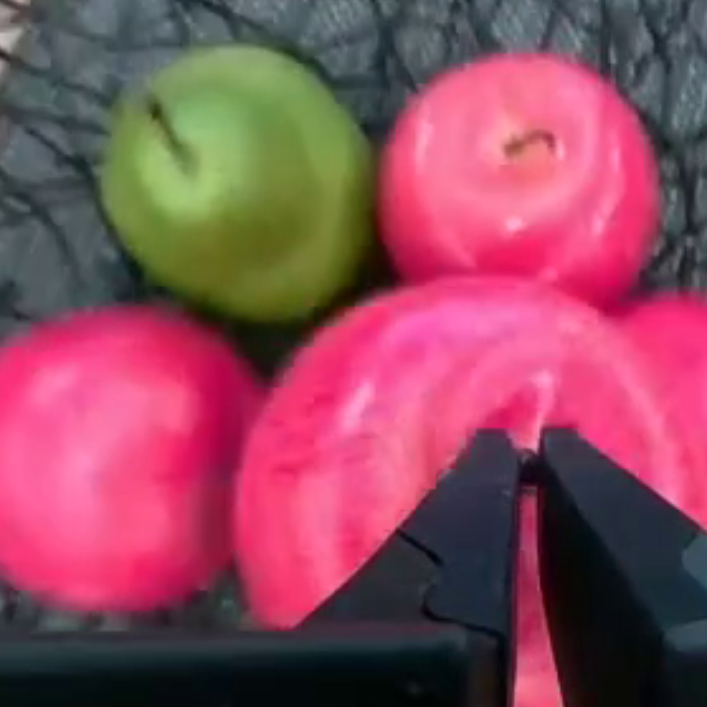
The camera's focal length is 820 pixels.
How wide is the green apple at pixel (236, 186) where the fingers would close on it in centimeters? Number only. 7.1
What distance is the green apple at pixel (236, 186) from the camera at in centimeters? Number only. 19.6
